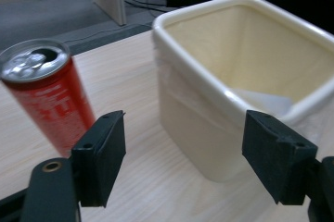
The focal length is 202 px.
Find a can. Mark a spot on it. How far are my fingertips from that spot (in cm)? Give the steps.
Where the fingertips would meet: pixel (188, 122), depth ≈ 11.2 cm
Can: pixel (46, 94), depth ≈ 16.0 cm
Ahead = object depth − fingertip depth = 16.0 − 11.2 = 4.8 cm
Right of the fingertips ≈ -10.8 cm
Down from the fingertips ≈ -1.9 cm
Straight-line distance = √(ahead² + right² + down²) = √(4.8² + (-10.8)² + (-1.9)²) = 12.0 cm
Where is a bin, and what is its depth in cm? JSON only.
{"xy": [214, 139], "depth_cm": 19.3}
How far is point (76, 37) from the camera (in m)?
1.56
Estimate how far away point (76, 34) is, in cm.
158.0
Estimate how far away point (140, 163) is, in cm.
26.3
